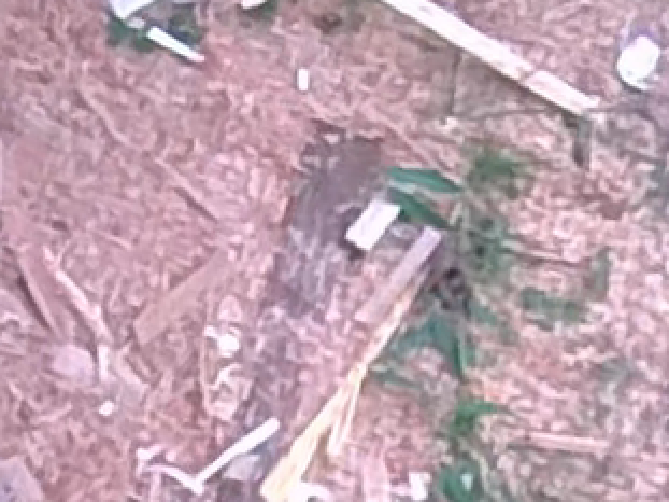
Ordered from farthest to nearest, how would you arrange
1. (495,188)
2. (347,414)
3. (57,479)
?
(495,188) → (347,414) → (57,479)

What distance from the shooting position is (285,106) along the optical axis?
167.9cm

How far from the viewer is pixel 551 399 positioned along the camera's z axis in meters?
1.634

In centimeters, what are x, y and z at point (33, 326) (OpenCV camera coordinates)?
(-29.0, 7.3, 142.3)

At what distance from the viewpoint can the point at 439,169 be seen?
1702 mm

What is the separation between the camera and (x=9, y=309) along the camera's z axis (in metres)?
1.409

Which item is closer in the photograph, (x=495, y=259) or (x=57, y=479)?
(x=57, y=479)

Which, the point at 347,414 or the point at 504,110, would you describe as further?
the point at 504,110

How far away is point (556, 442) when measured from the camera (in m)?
1.608

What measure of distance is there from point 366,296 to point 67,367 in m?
0.341

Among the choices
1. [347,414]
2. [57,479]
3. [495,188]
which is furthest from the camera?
[495,188]

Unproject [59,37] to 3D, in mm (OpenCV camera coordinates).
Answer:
(-298, -230, 1594)

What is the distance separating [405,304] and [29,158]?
0.431 meters

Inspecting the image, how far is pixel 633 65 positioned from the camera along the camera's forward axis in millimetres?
1829

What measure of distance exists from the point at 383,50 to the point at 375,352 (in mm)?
395

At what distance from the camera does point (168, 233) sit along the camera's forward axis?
152.4 cm

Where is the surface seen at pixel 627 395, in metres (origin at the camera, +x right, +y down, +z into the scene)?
(0.322, 0.159, 1.653)

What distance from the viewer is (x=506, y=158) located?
69.20 inches

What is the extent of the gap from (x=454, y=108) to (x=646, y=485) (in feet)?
1.583

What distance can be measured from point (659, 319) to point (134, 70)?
0.652 metres

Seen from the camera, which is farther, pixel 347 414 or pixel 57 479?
pixel 347 414

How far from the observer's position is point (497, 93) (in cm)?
177.8

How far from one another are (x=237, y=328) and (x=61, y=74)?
32.9 centimetres
